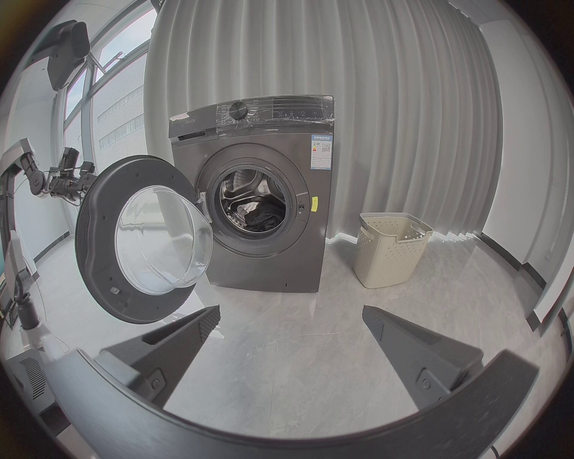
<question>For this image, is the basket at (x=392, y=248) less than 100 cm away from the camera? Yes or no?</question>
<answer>Yes</answer>
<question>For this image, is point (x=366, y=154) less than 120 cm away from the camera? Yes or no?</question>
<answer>Yes</answer>
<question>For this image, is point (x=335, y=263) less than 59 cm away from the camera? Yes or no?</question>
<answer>No</answer>
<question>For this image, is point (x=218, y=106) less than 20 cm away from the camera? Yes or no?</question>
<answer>No</answer>
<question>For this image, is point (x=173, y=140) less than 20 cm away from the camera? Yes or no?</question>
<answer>No</answer>
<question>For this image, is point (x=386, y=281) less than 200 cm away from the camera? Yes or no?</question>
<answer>Yes</answer>
